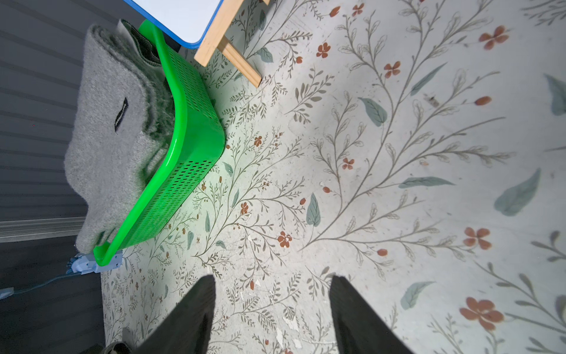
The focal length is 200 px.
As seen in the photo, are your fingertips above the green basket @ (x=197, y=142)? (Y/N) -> N.
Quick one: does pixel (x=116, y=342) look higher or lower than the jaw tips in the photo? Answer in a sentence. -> In the photo, pixel (x=116, y=342) appears lower than the jaw tips.
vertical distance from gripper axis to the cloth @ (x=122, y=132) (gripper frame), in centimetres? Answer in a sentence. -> The up/down move of the end effector in its own frame that lines it up with the cloth @ (x=122, y=132) is 1.3 centimetres up.
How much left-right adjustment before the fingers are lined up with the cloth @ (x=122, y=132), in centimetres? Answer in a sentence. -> The horizontal offset in the image from the tool tip to the cloth @ (x=122, y=132) is 21.6 centimetres left.
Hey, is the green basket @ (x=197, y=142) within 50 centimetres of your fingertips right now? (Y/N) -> Y
